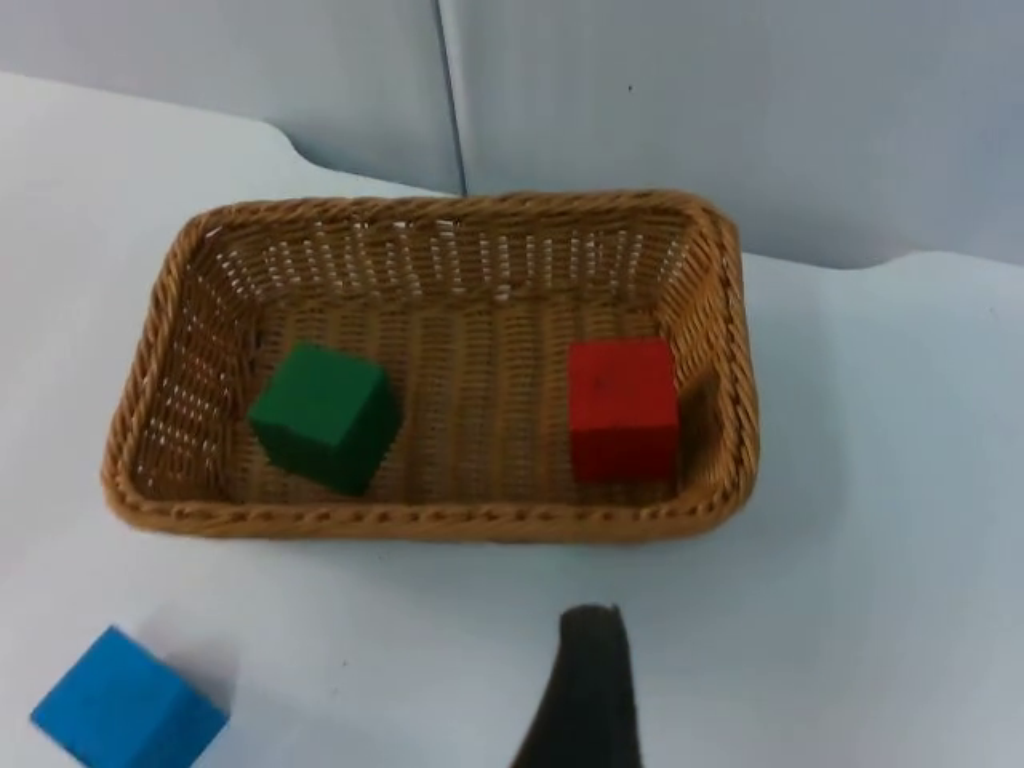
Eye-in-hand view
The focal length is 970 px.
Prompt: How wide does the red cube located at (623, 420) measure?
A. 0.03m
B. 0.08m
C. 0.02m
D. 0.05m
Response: D

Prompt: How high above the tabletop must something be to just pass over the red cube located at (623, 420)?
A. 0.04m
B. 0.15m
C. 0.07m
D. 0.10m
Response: C

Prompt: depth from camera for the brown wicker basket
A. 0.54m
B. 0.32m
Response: A

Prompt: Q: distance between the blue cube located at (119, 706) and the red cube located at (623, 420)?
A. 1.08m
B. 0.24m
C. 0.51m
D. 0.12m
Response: B

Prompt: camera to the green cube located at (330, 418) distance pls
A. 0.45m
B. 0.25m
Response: A

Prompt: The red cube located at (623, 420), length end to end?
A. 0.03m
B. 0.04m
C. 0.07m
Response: C

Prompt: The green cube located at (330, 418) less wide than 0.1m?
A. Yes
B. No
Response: A

